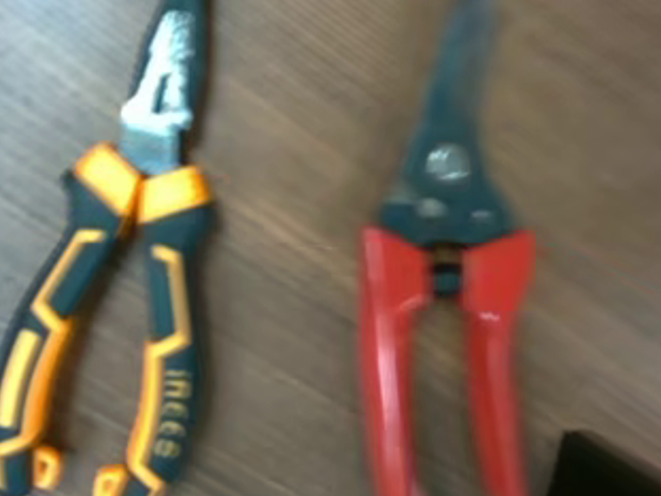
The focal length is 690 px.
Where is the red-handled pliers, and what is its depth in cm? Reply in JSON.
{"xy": [445, 245], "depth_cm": 20.3}
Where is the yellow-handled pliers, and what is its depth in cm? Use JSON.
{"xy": [132, 186], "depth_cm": 18.6}
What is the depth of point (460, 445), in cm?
21.6
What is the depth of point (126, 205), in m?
0.186
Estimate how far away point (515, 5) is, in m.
0.209
